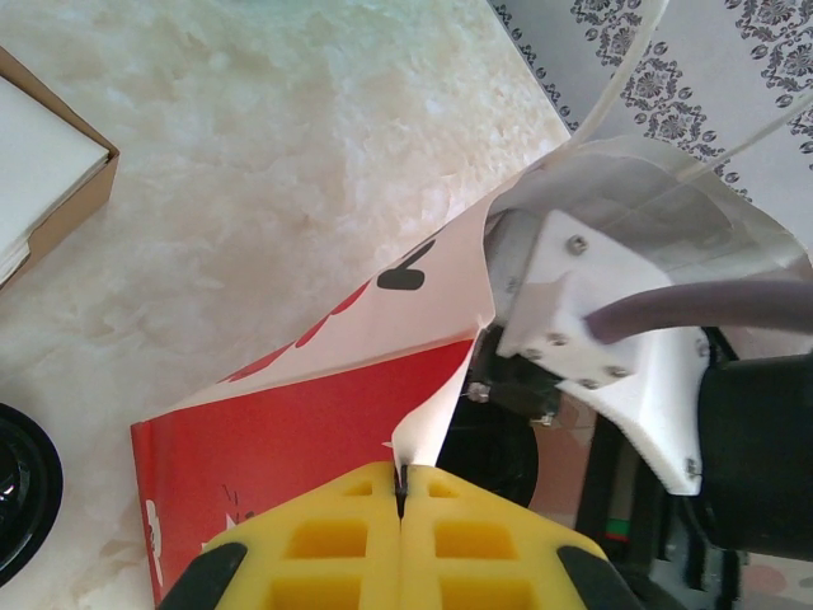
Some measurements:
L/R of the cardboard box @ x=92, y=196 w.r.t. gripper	left
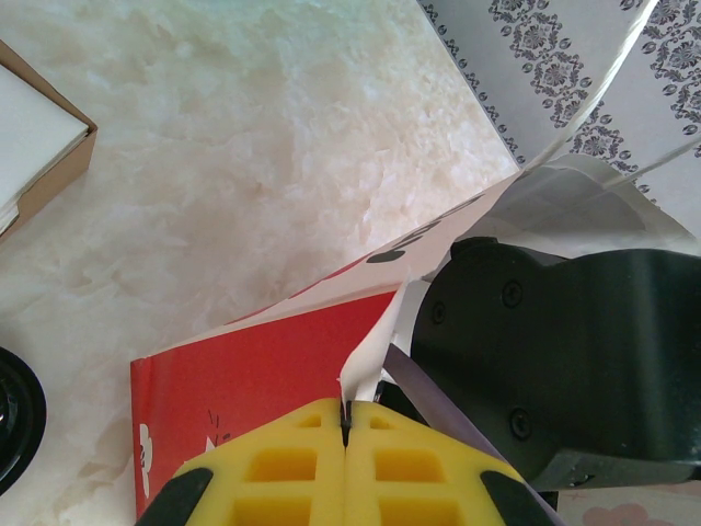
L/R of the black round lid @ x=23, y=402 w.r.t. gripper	left
